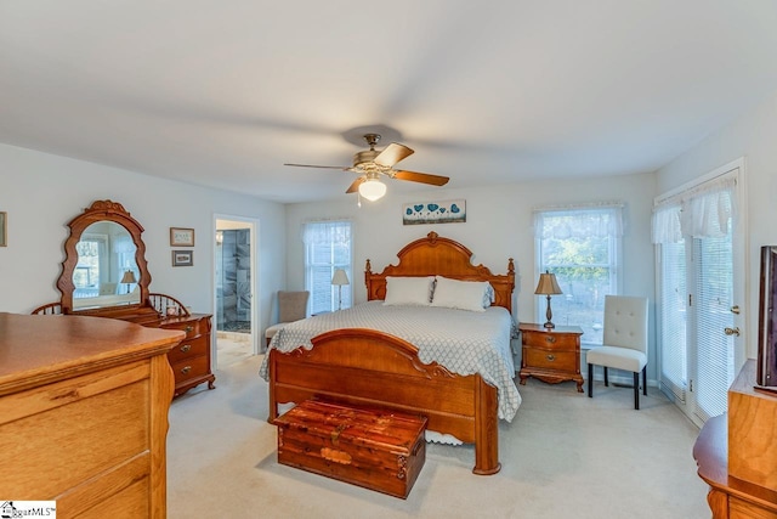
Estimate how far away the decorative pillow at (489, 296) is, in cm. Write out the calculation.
Endpoints: (490, 282), (486, 308)
Real size ≈ 32.6 cm
Apparent size = √((490 − 486)² + (308 − 282)²) = 26 px
Focal length ≈ 350 px
Distance from the camera = focal length × real size / apparent size = 350 × 32.6 / 26 = 438.8 cm
